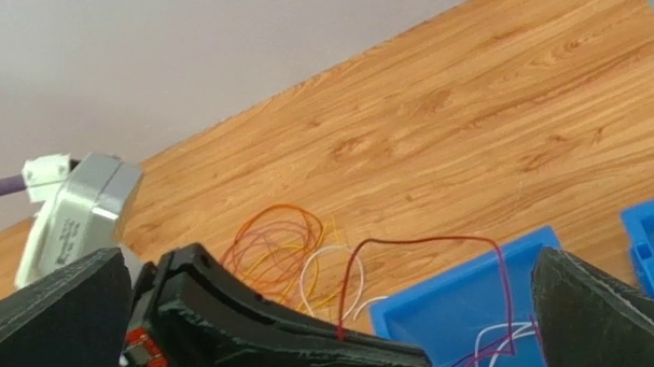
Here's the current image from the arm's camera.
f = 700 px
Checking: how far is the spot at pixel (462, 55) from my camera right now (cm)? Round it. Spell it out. eighty-one centimetres
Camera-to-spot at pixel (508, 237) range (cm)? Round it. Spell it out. sixty-five centimetres
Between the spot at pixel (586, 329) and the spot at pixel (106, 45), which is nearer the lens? the spot at pixel (586, 329)
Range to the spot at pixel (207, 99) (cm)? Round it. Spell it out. ninety-four centimetres
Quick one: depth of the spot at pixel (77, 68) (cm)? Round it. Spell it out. eighty-eight centimetres
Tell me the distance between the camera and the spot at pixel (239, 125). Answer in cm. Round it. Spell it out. ninety-five centimetres
